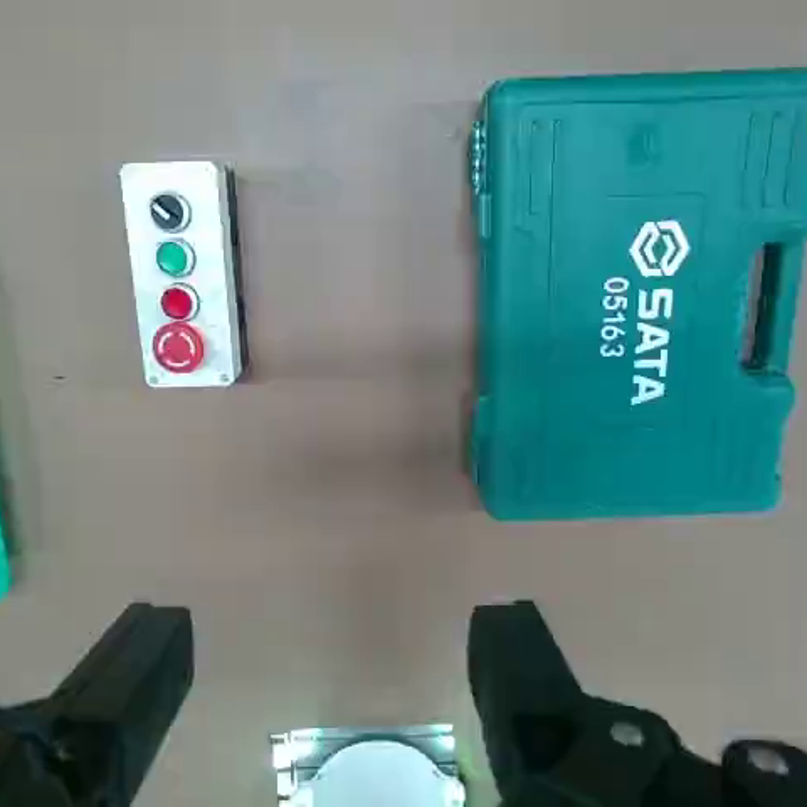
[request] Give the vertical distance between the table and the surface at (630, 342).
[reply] 0.071 m
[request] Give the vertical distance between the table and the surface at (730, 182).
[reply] 0.068 m
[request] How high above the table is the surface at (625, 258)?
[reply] 0.071 m
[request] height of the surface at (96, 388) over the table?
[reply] 0.000 m
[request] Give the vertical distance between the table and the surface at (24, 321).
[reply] 0.000 m
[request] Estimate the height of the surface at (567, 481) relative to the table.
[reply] 0.073 m
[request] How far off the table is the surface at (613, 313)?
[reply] 0.071 m
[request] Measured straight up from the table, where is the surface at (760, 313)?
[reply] 0.037 m
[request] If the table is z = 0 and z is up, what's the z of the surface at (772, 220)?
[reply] 0.067 m
